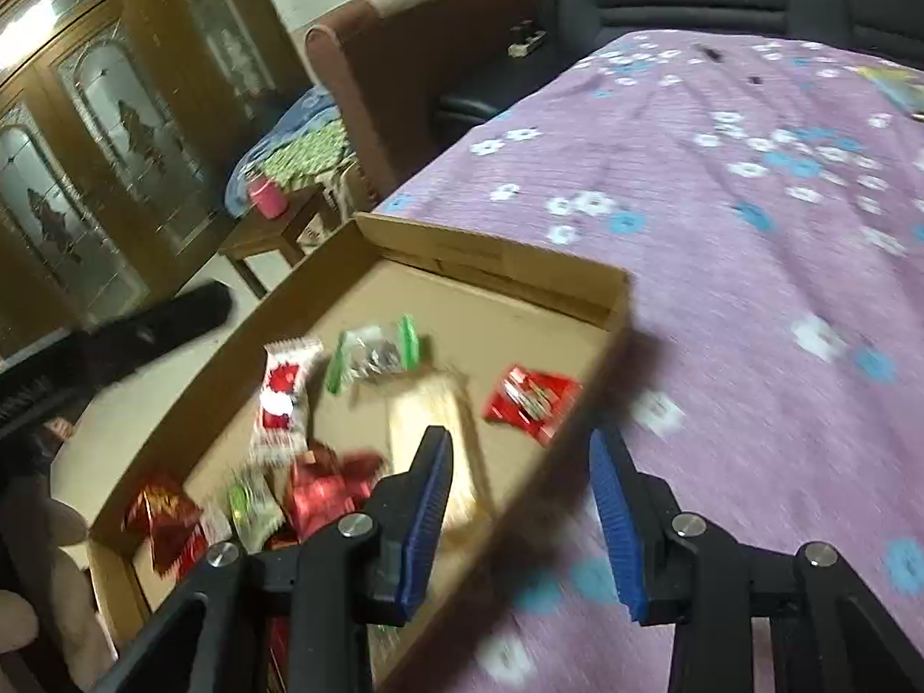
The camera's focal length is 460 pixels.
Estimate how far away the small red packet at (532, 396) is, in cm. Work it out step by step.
True span ~ 2.7 cm
Edge pixels: (518, 429), (543, 372)
Apparent span = sqrt((543 - 518)**2 + (429 - 372)**2) = 62 px
Depth = focal length * true span / apparent span = 460 * 2.7 / 62 = 20.0 cm
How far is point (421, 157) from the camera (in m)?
1.326
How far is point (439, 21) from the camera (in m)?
1.146
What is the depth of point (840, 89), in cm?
31.7
